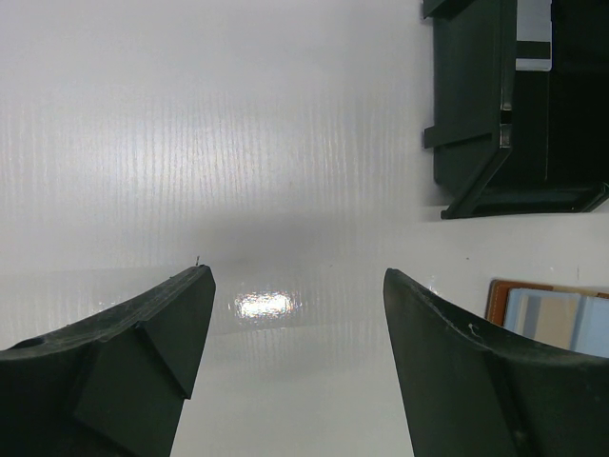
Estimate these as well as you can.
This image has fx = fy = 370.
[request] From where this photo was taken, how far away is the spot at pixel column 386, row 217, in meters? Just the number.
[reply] 0.265
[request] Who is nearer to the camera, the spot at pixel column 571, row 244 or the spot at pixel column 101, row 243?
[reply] spot at pixel column 101, row 243
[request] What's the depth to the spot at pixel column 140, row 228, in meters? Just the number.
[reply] 0.230
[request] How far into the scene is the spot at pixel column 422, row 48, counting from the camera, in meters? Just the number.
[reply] 0.257
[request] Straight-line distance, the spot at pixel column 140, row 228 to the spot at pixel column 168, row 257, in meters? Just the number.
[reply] 0.025
